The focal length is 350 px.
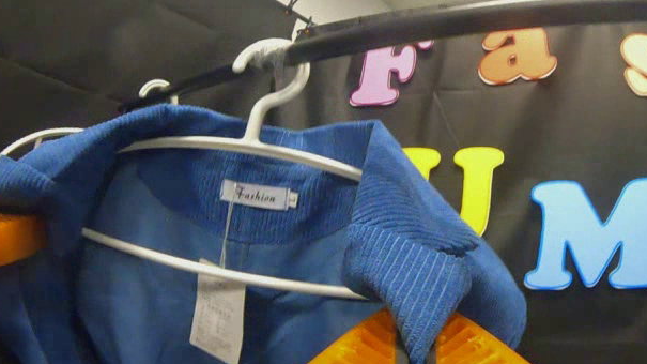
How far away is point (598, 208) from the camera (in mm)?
546

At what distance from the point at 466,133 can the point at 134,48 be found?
0.995 meters

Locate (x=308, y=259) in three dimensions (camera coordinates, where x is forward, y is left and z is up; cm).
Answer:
(22.2, 1.2, -5.8)

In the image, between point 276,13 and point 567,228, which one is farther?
point 276,13

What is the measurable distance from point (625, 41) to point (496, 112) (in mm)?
444

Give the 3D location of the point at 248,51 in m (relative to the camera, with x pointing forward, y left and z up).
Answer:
(0.232, 0.060, 0.104)

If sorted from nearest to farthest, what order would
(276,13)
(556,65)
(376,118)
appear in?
(556,65) < (376,118) < (276,13)

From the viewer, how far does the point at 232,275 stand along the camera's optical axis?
0.210 metres

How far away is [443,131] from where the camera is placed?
0.819 m

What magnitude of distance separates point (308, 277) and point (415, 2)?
2.852 meters

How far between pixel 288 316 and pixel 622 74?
899 millimetres

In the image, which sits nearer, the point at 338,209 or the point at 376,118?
the point at 338,209

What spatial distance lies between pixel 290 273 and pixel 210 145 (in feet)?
0.351

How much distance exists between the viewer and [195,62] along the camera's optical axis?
0.988 meters

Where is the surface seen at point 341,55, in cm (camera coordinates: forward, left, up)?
(18.8, -0.8, 8.3)

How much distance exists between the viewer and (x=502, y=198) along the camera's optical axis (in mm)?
689

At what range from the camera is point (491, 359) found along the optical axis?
3.45 inches

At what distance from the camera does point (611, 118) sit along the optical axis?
55.9 centimetres

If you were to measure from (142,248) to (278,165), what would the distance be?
121 mm

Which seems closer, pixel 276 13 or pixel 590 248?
pixel 590 248

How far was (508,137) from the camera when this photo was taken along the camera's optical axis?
0.712 meters

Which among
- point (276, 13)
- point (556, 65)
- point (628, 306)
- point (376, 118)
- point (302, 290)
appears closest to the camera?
point (302, 290)

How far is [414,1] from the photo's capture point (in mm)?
2360
